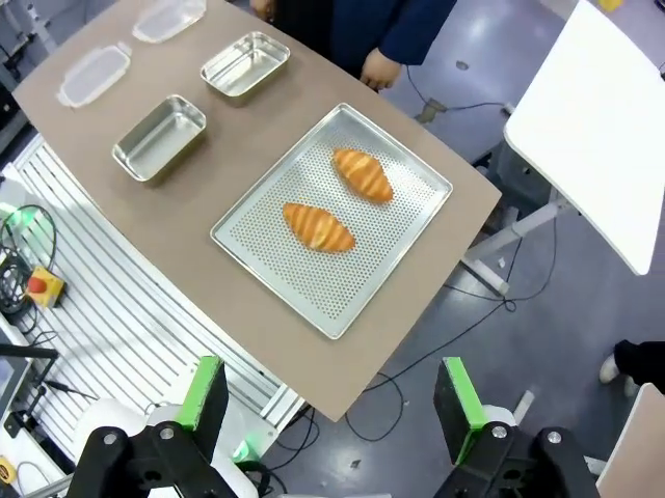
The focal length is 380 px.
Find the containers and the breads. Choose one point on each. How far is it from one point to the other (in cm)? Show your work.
Containers: pixel (159, 136), depth ≈ 71.1 cm
Breads: pixel (319, 227), depth ≈ 66.2 cm
Gap across the image ≈ 40.0 cm
Depth gap = 71.1 − 66.2 = 4.9 cm
Distance = √(gap across the image² + depth gap²) = √(40.0² + 4.9²) = 40.3 cm
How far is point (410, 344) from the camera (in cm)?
158.3
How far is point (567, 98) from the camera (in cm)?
91.2
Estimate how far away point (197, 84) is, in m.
0.758
